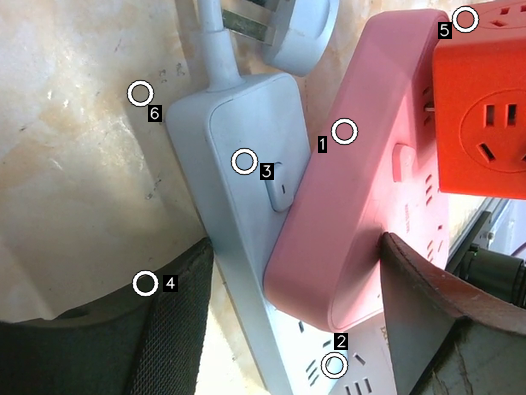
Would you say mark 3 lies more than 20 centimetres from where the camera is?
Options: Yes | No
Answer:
No
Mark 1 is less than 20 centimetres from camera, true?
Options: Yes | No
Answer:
Yes
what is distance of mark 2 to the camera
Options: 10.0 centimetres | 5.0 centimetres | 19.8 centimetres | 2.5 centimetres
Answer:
19.8 centimetres
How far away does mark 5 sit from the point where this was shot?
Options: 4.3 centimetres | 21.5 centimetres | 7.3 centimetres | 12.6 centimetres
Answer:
12.6 centimetres
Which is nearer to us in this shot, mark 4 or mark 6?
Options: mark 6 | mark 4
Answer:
mark 4
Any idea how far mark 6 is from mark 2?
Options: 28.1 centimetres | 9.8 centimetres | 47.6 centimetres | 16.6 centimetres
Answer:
16.6 centimetres
